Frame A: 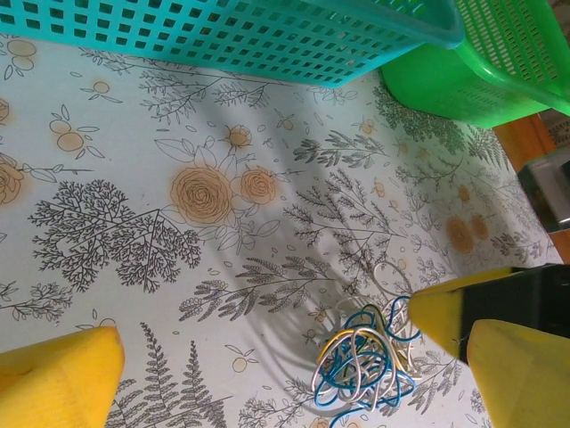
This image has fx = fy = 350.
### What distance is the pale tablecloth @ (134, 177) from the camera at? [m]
0.202 m

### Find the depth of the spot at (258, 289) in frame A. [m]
0.217 m

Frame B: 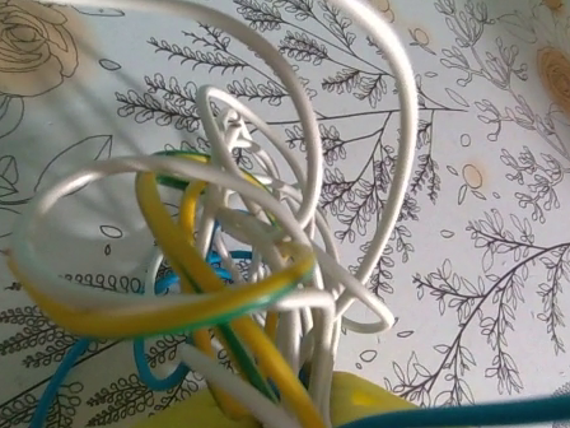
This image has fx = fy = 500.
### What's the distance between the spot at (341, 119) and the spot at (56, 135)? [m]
0.078 m

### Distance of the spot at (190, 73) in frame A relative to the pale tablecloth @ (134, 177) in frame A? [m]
0.093 m

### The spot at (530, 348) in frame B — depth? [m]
0.153 m

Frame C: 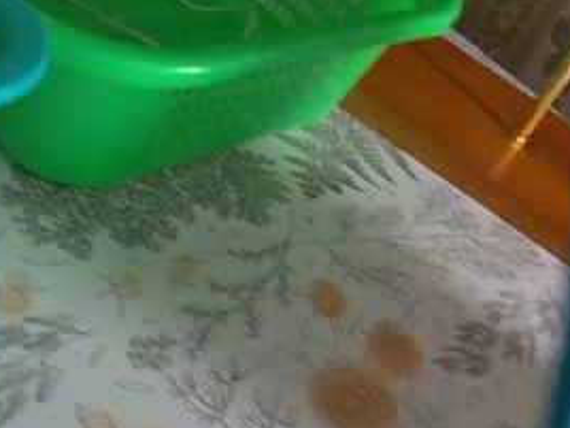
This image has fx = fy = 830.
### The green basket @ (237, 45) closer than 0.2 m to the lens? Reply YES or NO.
NO

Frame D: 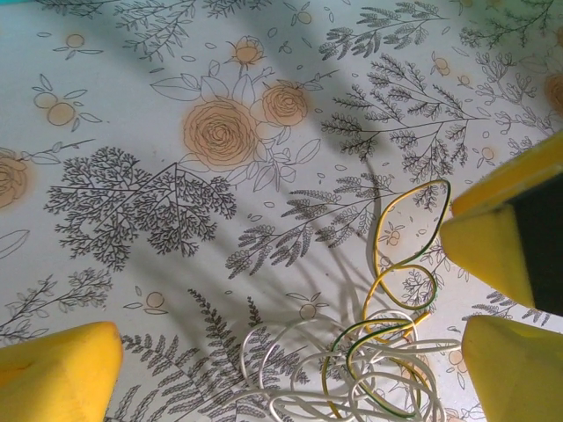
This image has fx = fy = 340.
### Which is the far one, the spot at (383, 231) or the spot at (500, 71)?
The spot at (500, 71)

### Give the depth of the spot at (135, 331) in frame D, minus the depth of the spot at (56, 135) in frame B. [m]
0.048 m

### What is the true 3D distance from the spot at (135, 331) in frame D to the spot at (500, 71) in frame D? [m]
0.287 m

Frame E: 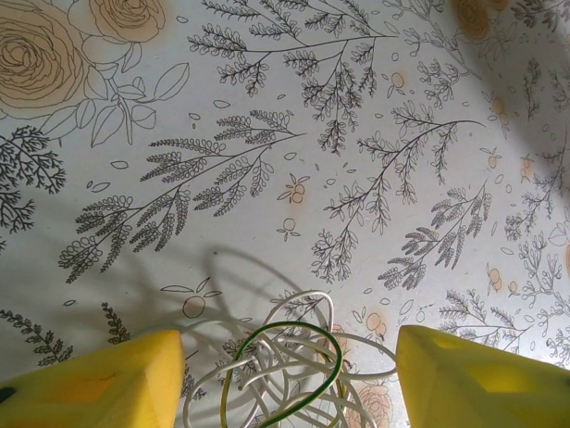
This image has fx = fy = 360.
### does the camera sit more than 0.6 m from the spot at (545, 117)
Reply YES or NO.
NO

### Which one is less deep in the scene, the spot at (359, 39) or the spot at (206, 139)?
The spot at (206, 139)

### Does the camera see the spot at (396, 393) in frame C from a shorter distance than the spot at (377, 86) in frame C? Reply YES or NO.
YES

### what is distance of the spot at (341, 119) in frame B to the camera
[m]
0.146 m

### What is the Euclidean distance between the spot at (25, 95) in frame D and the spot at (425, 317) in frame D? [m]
0.234 m

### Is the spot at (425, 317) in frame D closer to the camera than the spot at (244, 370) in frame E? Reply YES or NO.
NO

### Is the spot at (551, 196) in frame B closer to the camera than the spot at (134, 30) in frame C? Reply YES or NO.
YES

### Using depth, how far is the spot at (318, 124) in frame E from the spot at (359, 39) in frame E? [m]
0.059 m

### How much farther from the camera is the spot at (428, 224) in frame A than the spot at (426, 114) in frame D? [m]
0.105 m

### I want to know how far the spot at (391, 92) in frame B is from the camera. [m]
0.161 m

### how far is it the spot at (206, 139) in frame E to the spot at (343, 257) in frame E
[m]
0.081 m

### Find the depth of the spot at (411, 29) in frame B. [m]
0.179 m

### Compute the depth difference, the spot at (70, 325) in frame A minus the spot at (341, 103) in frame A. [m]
-0.157 m

